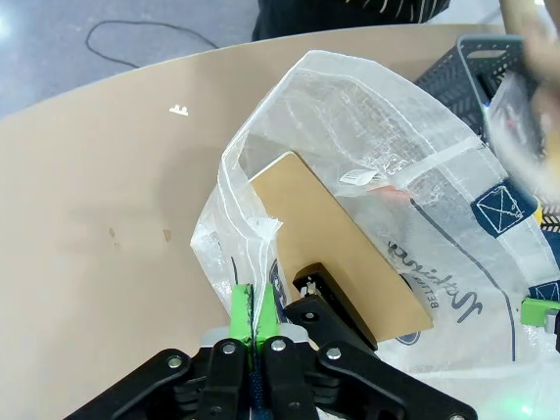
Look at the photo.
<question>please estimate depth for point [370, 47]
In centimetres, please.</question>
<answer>The camera is 43.8 centimetres from point [370, 47].</answer>
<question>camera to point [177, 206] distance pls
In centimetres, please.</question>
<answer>Maybe 36.2 centimetres.</answer>
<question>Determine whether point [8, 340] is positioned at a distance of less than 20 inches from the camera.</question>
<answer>Yes</answer>
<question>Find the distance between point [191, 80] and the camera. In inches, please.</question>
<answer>Looks like 14.8 inches.</answer>
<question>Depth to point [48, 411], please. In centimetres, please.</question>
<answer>I'd say 30.3 centimetres.</answer>
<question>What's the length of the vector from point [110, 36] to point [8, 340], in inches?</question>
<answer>It comes to 50.4 inches.</answer>
